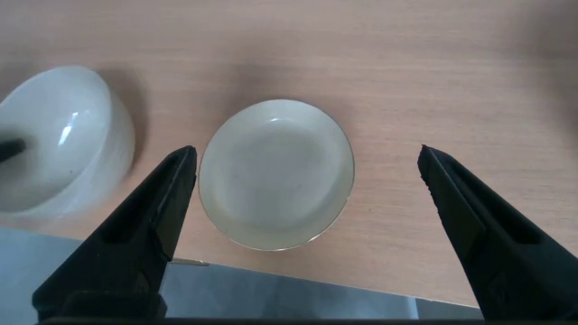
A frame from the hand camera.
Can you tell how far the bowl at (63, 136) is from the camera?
13.6 in

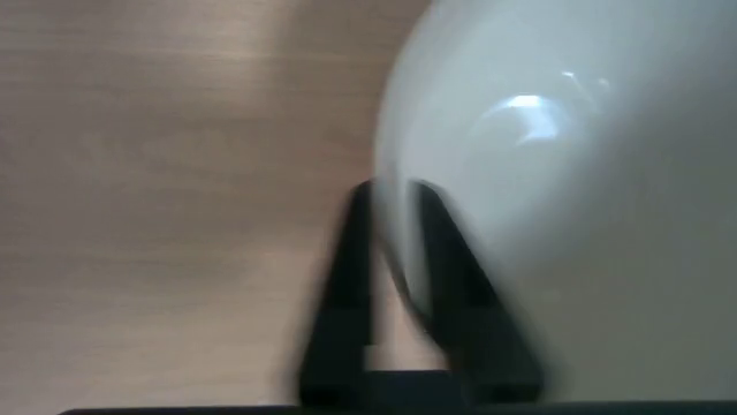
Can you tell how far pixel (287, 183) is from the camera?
6.9 in

